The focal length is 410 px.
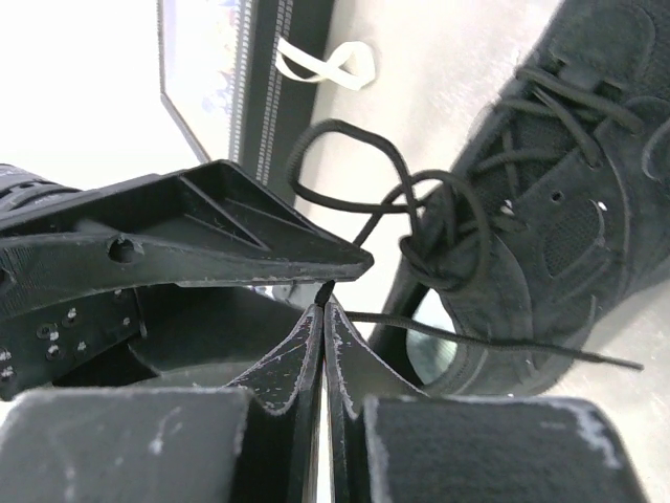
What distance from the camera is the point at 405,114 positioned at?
0.316 metres

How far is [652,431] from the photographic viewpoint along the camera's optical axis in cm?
20.9

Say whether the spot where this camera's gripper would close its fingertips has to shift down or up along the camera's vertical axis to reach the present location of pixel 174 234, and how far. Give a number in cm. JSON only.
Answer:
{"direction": "up", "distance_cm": 2.7}

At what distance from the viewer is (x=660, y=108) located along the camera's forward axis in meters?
0.128

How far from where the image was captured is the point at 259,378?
8.0 cm

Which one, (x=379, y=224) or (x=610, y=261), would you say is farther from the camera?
(x=379, y=224)

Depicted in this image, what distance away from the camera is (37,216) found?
0.390 ft

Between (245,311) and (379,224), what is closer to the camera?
(245,311)

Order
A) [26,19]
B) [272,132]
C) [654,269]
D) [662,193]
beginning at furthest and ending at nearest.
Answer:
[26,19] → [272,132] → [654,269] → [662,193]

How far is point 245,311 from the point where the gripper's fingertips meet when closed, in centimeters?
5.1

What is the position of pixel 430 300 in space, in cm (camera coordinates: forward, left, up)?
(24.1, -5.6, -2.7)

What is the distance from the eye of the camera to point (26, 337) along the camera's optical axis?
133 millimetres

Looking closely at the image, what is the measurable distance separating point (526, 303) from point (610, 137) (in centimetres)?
6.6

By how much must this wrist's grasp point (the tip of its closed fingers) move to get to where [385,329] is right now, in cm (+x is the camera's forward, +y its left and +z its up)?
(8.8, -3.3, -2.3)

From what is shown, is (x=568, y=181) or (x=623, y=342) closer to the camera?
(x=568, y=181)

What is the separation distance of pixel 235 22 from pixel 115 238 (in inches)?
13.26

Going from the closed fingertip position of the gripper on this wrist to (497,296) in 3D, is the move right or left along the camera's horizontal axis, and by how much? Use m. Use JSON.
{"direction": "right", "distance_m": 0.068}

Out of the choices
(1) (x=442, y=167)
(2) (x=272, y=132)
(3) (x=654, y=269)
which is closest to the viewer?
(3) (x=654, y=269)

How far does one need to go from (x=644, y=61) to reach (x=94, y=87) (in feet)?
2.311

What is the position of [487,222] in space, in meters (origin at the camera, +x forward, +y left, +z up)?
(0.154, -0.057, 0.012)

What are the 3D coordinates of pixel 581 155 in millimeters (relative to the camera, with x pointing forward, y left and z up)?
(138, -84, 34)

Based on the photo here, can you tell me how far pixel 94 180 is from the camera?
0.720 m

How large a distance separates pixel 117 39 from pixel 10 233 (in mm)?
610

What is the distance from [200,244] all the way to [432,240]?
0.296 feet

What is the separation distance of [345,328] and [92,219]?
88 millimetres

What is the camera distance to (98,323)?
0.500 ft

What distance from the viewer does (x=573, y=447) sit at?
3.1cm
